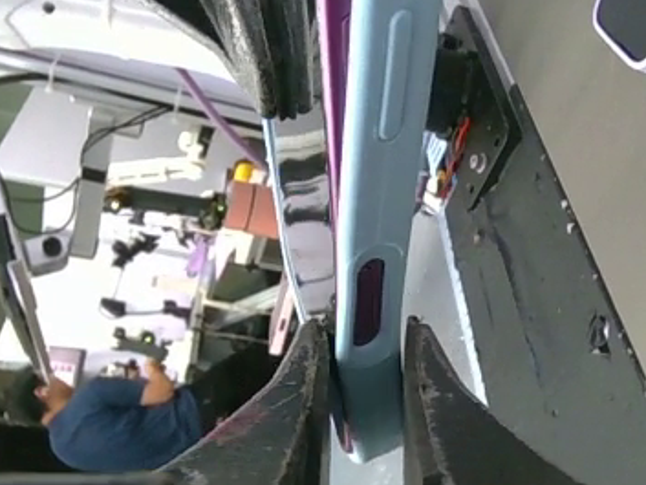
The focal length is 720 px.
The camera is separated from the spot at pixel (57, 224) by 94.0 centimetres.
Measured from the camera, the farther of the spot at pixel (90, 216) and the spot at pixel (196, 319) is the spot at pixel (196, 319).
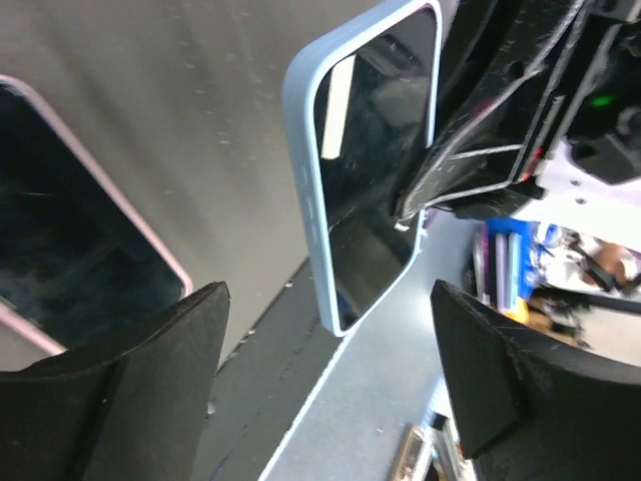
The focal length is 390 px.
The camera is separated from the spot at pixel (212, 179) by 26.7 centimetres.
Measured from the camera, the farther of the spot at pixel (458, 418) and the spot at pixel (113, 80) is the spot at pixel (113, 80).
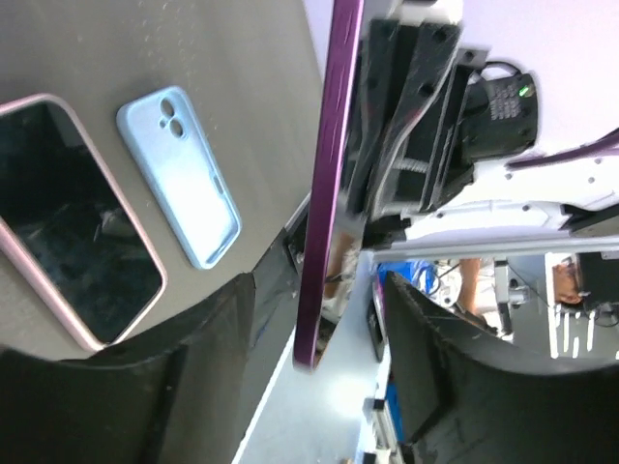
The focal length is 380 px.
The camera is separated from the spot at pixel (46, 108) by 21.6 centimetres.
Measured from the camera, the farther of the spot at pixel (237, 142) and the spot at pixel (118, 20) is the spot at pixel (237, 142).
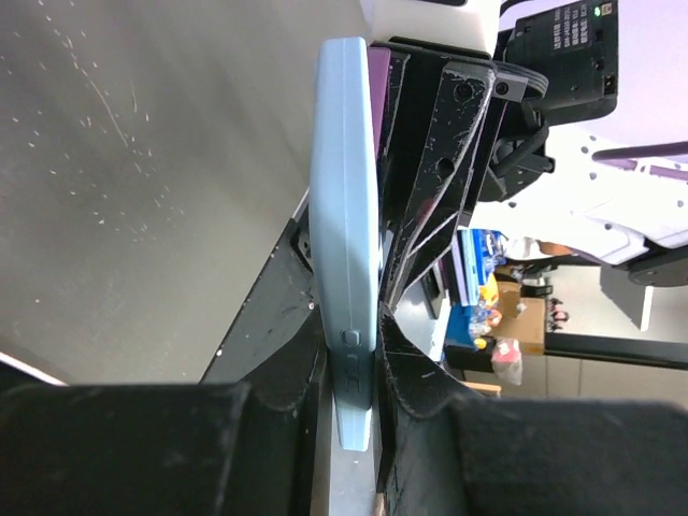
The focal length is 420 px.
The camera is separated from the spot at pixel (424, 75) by 18.7 centimetres.
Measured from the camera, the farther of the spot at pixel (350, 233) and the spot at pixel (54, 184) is the spot at pixel (54, 184).
